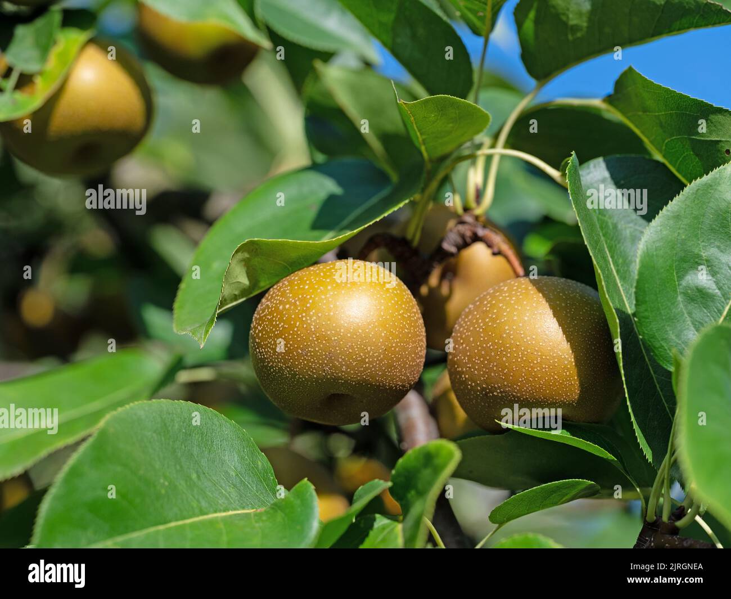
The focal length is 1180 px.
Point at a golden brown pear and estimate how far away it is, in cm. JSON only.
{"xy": [337, 341], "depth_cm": 47.9}
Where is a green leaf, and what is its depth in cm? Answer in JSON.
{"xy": [622, 275], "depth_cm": 51.4}
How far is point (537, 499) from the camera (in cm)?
47.0
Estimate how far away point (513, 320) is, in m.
0.492
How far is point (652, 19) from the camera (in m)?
0.536
